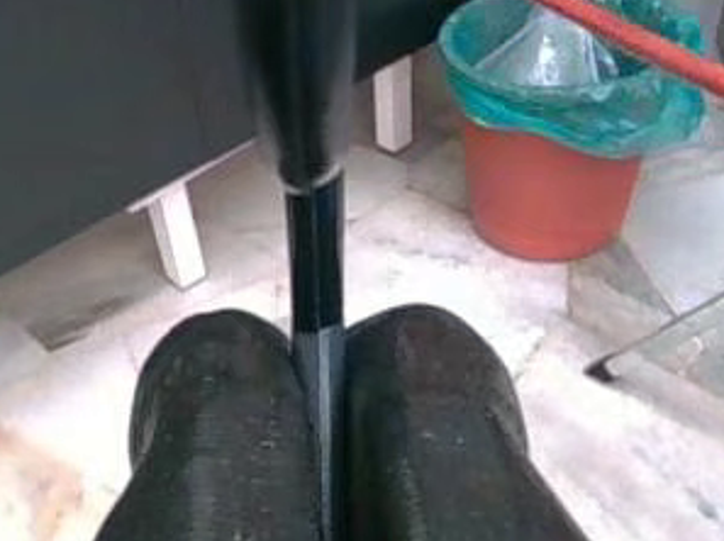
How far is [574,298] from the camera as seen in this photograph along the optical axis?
1173mm

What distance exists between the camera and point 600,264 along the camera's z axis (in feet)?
3.991

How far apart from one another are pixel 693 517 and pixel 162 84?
647mm

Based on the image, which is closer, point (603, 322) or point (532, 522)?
point (532, 522)

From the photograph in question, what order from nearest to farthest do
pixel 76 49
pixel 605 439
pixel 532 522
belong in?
pixel 532 522 < pixel 76 49 < pixel 605 439

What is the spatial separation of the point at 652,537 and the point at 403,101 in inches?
26.41

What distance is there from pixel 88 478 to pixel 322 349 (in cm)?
96.7

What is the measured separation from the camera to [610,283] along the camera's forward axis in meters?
1.189

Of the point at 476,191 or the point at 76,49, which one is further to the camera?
the point at 476,191

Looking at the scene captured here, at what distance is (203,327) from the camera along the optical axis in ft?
0.305

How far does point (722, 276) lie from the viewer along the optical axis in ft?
3.909

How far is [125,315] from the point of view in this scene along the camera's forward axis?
1184mm

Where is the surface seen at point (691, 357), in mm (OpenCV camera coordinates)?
(347, 93, 1096)

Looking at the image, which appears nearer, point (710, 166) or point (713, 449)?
point (713, 449)

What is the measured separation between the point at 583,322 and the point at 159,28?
56.9 cm

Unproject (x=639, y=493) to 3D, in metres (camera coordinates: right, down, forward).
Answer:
(0.260, 0.212, 0.964)

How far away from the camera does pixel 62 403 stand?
1.074 metres

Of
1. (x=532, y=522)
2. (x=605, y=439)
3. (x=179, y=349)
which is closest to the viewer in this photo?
(x=532, y=522)

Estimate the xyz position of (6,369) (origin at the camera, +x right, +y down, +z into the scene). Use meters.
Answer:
(-0.420, 0.117, 1.118)

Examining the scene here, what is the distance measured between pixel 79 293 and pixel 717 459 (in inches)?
29.50

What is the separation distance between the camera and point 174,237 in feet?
3.797

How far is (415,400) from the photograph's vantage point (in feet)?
0.255

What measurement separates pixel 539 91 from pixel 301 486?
1006 millimetres
